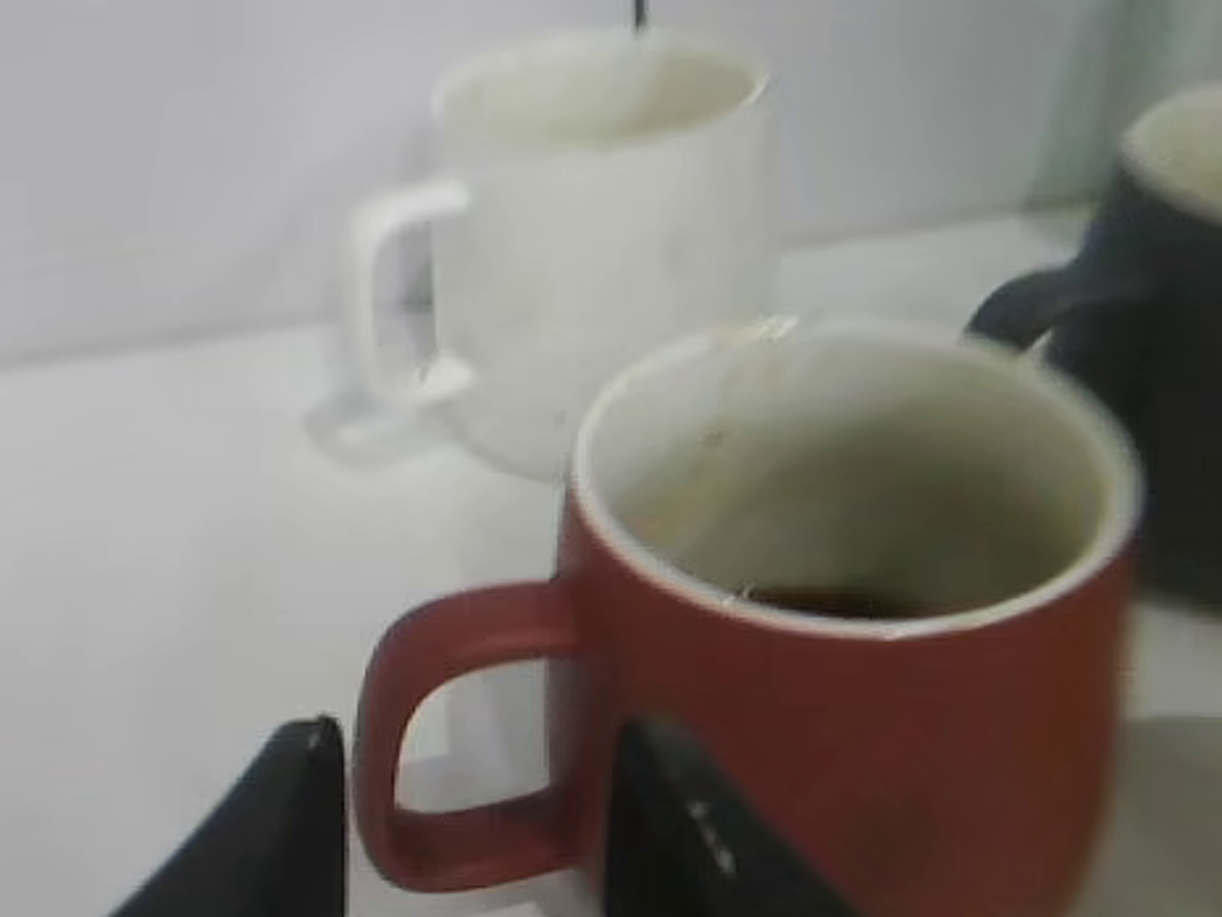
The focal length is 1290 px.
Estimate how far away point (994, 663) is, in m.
0.158
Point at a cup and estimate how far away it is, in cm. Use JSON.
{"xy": [844, 539], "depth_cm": 22.2}
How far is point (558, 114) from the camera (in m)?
0.348
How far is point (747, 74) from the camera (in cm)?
31.3
